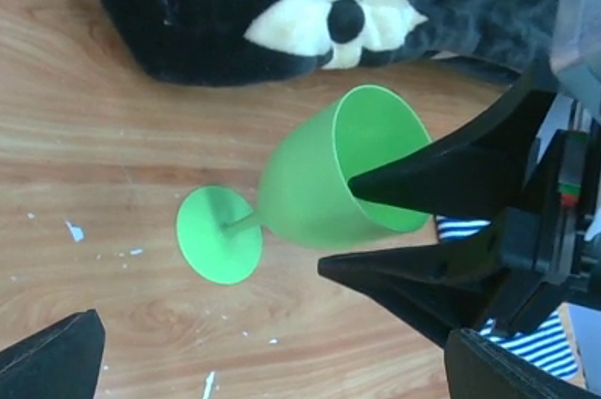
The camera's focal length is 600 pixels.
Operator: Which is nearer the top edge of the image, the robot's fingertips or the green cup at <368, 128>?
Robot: the green cup at <368, 128>
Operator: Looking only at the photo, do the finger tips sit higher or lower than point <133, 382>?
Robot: higher
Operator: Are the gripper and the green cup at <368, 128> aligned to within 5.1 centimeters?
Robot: no
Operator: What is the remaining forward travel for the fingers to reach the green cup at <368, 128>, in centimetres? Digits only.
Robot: 20.2
